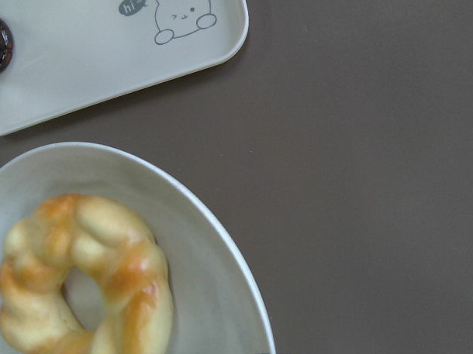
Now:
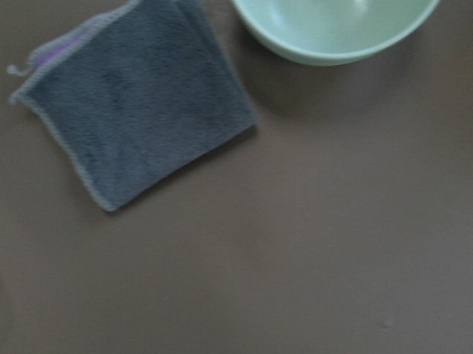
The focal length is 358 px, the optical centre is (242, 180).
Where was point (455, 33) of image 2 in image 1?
out of view
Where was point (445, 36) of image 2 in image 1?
out of view
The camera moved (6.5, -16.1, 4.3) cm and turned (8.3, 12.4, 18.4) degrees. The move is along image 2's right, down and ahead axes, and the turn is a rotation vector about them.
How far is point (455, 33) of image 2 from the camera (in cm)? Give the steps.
In image 1: out of view, so can't triangulate
Estimated depth: about 26.3 cm
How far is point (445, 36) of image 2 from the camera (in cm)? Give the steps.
In image 1: out of view, so can't triangulate
Estimated depth: about 26.3 cm
